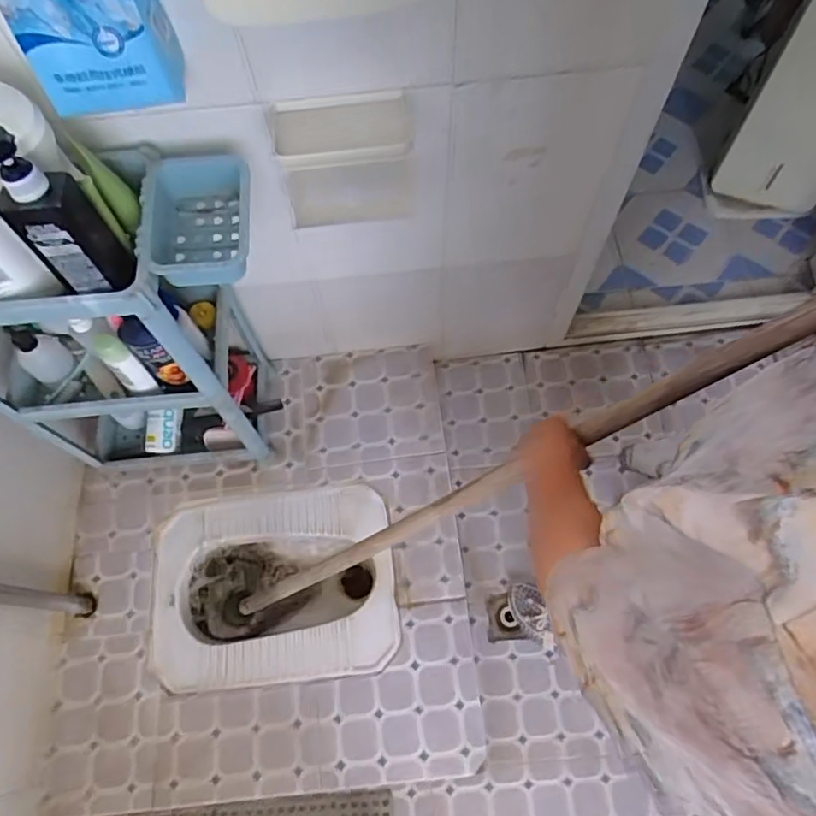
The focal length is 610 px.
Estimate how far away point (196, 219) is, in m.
0.75
